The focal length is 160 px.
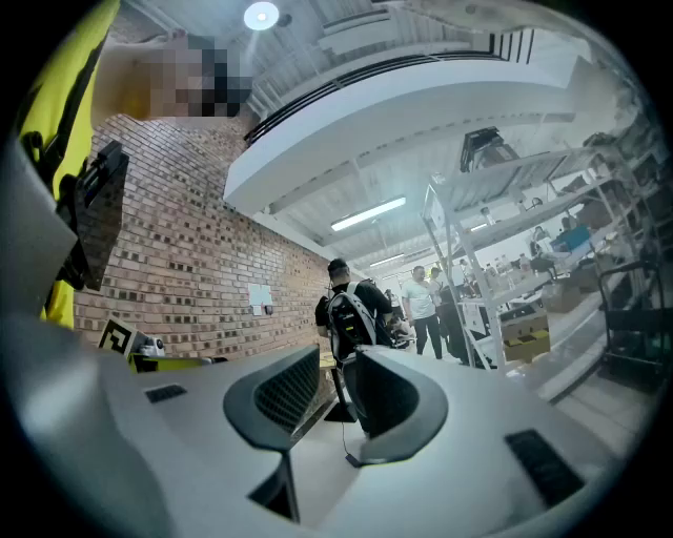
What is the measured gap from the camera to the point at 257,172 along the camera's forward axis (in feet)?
4.229

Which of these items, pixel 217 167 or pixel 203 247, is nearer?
pixel 203 247

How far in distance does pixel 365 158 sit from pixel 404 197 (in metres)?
0.794

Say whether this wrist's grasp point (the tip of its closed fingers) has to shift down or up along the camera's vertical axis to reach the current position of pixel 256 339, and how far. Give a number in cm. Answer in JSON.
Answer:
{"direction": "down", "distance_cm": 65.2}

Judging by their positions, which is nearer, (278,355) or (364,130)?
(278,355)

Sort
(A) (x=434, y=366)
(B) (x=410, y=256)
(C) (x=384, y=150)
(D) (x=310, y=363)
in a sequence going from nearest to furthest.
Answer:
(A) (x=434, y=366), (D) (x=310, y=363), (C) (x=384, y=150), (B) (x=410, y=256)

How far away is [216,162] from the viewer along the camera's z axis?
4.658ft

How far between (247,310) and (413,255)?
4.214 meters

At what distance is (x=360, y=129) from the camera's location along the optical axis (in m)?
1.126

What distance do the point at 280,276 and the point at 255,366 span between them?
203.8 cm

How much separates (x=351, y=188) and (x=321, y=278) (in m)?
1.705

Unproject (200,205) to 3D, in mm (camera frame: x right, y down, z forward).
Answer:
(-1291, -573, 1172)

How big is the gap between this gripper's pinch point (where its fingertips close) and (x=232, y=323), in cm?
146.2

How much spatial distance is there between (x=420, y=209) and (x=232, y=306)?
147.99 inches

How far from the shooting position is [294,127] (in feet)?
3.947

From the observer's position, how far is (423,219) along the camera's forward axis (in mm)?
1529

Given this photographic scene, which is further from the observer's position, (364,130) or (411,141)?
(411,141)

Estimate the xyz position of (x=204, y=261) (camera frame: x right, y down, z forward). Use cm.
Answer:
(-111.7, -3.9, 111.1)

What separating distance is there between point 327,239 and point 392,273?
82.59 inches

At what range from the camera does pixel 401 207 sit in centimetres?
300.6

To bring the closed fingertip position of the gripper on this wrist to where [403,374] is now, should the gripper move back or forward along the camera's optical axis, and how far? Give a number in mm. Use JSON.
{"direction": "back", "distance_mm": 46}

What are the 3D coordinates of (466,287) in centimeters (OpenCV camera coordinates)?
(115.7, 19.3, 117.5)

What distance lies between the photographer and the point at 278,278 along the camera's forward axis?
192.8cm

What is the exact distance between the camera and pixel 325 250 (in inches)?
144.67

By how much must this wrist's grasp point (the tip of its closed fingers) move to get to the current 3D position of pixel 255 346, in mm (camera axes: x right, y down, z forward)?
(-755, 700, 1184)

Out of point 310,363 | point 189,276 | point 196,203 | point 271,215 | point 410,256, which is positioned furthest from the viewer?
point 410,256

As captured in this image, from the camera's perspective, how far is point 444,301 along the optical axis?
1.554 m
